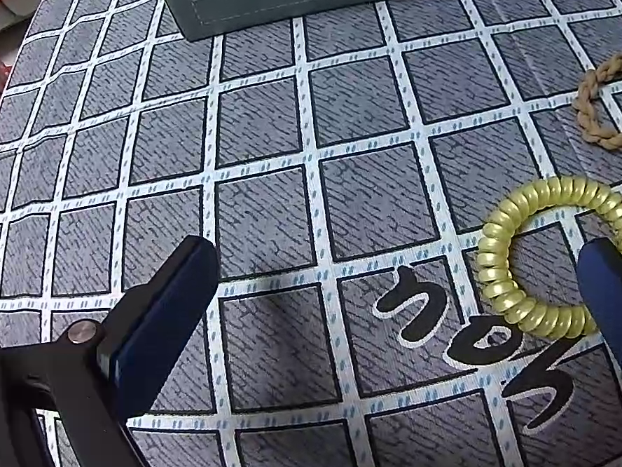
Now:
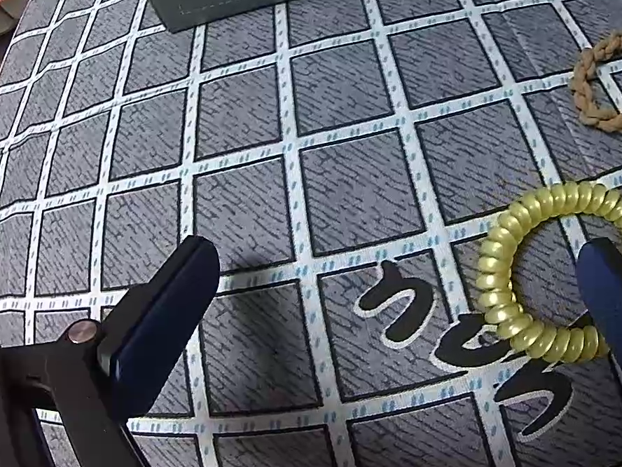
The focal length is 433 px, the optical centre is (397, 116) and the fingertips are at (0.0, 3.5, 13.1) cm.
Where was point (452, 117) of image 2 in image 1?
[463, 132]
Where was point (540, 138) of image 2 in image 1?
[545, 154]
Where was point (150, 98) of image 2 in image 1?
[169, 105]
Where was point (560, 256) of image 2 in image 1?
[563, 263]
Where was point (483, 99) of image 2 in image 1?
[493, 116]
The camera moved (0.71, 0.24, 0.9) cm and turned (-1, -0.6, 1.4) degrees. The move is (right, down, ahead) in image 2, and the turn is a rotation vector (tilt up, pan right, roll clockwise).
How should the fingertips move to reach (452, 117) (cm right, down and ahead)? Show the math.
Match in image 1: (463, 132)
Lens distortion: small
Corrected for the turn = (463, 132) rotated by (1, 0.6, -1.4) degrees = (468, 123)
Parallax in x = 468 − 452 = 16 px
Pixels from centre = 468 − 397 = 71 px
Depth = (focal length × move right − pixels from centre × move ahead) / parallax = (433 × 0.71 − 71 × 0.9) / 16 = (307.43 − 63.9) / 16 = 243.53 / 16 = 15.2 cm
Right of the camera = (x − centre x) × depth / focal length = (452 − 397) × 15.2 / 433 = 1.9 cm
Down from the camera = (y − centre y) × depth / focal length = (117 − 116) × 15.2 / 433 = 0.0 cm
Offset = (right, down, depth) − fingertips = (1.9, 0.0, 15.2) − (0.0, 3.5, 13.1) = (1.9, -3.5, 2.1) cm
If I closed now, would that point be between the fingertips? no
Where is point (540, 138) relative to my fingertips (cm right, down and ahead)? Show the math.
Match in image 1: (545, 154)
Lens distortion: too large to triangulate
Estimated depth ≈ 13.8 cm
Right of the camera = (x − centre x) × depth / focal length = (540 − 397) × 13.8 / 433 = 4.6 cm
Down from the camera = (y − centre y) × depth / focal length = (138 − 116) × 13.8 / 433 = 0.7 cm
Offset = (right, down, depth) − fingertips = (4.6, 0.7, 13.8) − (0.0, 3.5, 13.1) = (4.6, -2.8, 0.7) cm
If I closed now, would that point be between the fingertips? no
